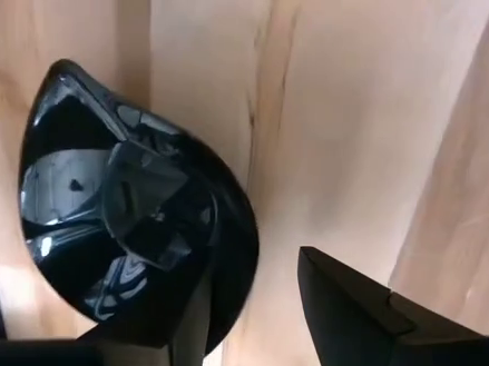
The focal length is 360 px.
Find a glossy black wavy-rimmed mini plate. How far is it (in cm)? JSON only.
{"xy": [137, 219], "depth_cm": 10.1}
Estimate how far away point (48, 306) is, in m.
0.182
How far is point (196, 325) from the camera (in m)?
0.079
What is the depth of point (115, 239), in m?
0.104
